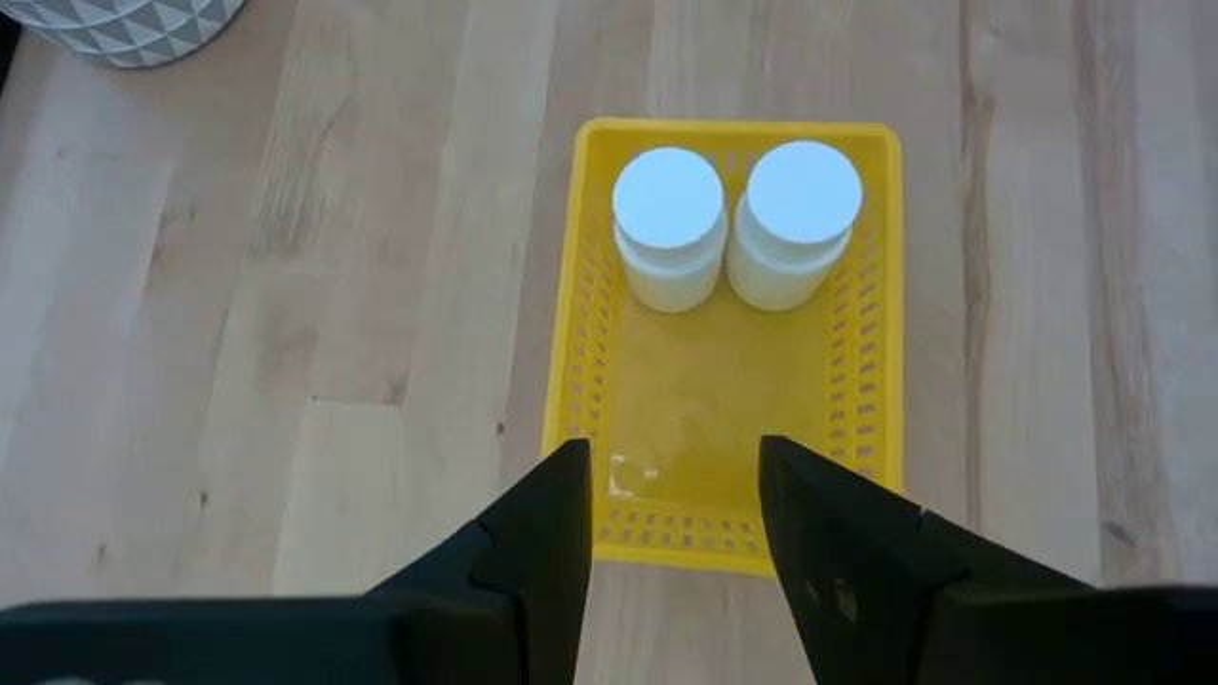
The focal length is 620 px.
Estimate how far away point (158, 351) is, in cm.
28.8
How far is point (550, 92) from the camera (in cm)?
29.4
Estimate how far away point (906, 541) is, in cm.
6.6
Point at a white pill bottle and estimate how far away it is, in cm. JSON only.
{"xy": [802, 200], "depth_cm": 19.3}
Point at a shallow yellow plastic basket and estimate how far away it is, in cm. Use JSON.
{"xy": [674, 387], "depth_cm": 25.9}
